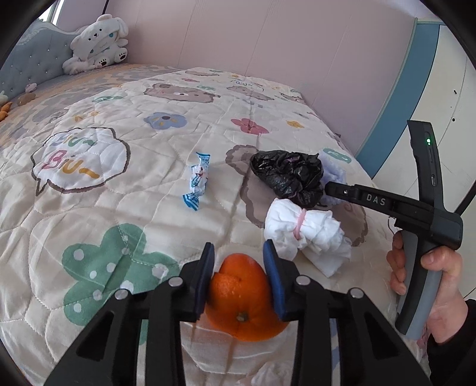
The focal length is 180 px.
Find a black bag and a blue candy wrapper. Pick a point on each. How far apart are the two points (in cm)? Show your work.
Black bag: at (293, 175), depth ~ 16.8 cm
Blue candy wrapper: at (199, 178), depth ~ 17.7 cm
Difference in the image plane ~ 9.2 cm
Depth difference = 17.7 - 16.8 = 0.9 cm
Distance = sqrt(difference in the image plane**2 + depth difference**2) = sqrt(9.2**2 + 0.9**2) = 9.2 cm
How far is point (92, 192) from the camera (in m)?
0.142
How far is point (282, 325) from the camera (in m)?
0.081
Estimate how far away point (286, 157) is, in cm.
18.3
